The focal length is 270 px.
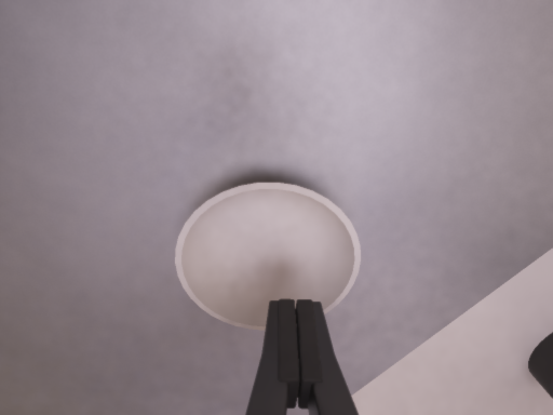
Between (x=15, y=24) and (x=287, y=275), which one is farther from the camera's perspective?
(x=287, y=275)

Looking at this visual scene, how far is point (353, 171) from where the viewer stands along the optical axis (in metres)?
0.14

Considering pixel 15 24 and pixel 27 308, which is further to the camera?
pixel 27 308

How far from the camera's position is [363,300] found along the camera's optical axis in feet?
0.58

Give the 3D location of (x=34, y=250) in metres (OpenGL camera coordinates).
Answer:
(-0.135, -0.024, -0.150)

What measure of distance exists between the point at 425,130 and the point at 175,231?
13.7cm

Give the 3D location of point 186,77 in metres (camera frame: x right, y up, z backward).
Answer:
(-0.038, 0.055, -0.113)

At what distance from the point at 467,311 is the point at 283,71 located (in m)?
0.20

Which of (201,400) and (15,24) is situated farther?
(201,400)

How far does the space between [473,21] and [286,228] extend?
0.12 m

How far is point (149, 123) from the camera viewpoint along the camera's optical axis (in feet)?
0.40

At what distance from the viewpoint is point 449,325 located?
19.3 cm

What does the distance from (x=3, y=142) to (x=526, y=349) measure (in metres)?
0.36

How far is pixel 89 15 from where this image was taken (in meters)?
0.10

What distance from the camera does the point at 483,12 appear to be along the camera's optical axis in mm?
106

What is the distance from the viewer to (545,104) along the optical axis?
0.12 metres

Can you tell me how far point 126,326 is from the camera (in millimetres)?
181
